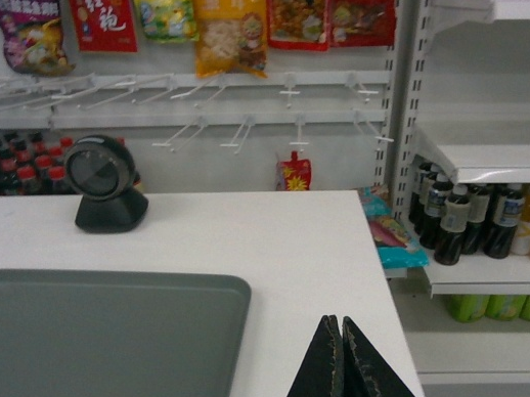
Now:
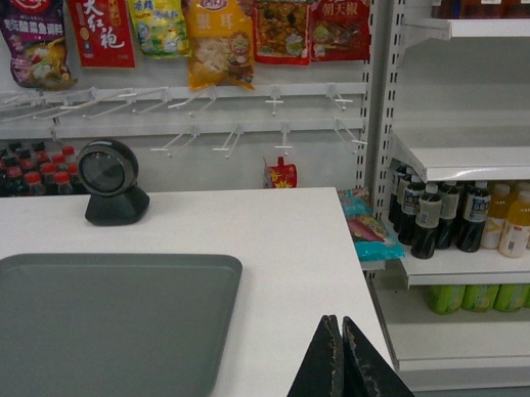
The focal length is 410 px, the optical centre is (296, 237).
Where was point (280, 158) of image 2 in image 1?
[294, 152]
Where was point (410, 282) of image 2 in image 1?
[433, 291]
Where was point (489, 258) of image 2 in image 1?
[519, 265]
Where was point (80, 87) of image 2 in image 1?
[78, 73]
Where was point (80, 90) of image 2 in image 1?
[78, 77]
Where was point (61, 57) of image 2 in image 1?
[57, 41]
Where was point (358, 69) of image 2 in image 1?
[381, 55]
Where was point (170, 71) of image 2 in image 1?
[175, 56]
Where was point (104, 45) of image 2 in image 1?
[104, 27]
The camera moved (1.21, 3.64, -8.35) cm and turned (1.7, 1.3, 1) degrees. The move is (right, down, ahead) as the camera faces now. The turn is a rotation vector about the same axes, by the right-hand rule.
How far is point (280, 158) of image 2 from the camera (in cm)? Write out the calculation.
Match in image 1: (294, 152)
Lens distortion: small
Without the rotation = (294, 152) rotated by (-1.7, -1.3, -1) degrees = (283, 165)
Parallax in y = 165 - 158 = 7 px, too small to triangulate
Depth by eye: about 119.3 cm
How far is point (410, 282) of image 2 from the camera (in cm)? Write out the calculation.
Match in image 1: (433, 291)
Lens distortion: small
Without the rotation = (433, 291) rotated by (-1.7, -1.3, -1) degrees = (424, 301)
Parallax in y = 301 - 282 = 19 px
Pixels from centre = 301 - 237 = 64 px
Depth = (focal length * move down - pixels from centre * move ahead) / parallax = (410 * 3.64 - 64 * (-8.35)) / 19 = (1492.4 - (-534.4)) / 19 = 2026.8 / 19 = 106.7 cm
